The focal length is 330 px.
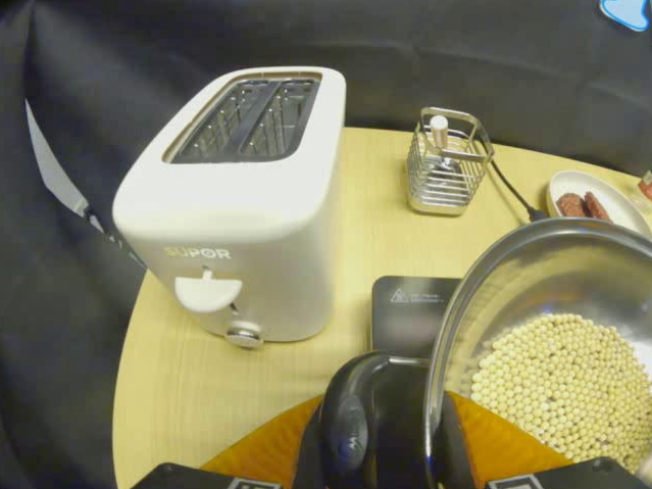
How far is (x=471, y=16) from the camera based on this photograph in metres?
0.309

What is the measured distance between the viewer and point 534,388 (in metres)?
0.160

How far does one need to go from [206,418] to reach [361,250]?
0.243 meters

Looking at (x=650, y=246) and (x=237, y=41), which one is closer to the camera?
(x=650, y=246)

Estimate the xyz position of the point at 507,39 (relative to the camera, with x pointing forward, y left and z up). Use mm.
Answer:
(329, -245, 347)

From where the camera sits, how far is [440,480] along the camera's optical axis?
0.076m

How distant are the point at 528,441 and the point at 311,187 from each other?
0.507ft

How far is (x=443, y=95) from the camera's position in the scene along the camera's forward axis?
17.08 inches

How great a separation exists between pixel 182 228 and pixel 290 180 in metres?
0.059

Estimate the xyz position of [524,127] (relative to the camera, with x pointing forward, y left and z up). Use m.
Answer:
(0.458, -0.337, 0.239)

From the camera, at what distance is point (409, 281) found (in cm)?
26.3

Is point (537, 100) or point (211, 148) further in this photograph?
point (537, 100)

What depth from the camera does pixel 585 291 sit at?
0.192 m

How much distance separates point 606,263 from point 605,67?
45.7 centimetres

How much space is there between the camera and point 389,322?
0.240 metres

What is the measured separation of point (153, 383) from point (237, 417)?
0.087 meters

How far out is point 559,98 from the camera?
15.51 inches

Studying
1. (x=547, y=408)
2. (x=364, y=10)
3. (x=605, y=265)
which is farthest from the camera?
(x=364, y=10)

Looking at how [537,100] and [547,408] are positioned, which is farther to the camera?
[537,100]

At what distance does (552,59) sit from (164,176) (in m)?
0.546

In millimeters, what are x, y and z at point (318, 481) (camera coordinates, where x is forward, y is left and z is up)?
(74, 6, -80)

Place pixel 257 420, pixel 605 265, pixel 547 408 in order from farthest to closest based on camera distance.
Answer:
1. pixel 257 420
2. pixel 605 265
3. pixel 547 408

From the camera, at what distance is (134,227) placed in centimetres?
14.5
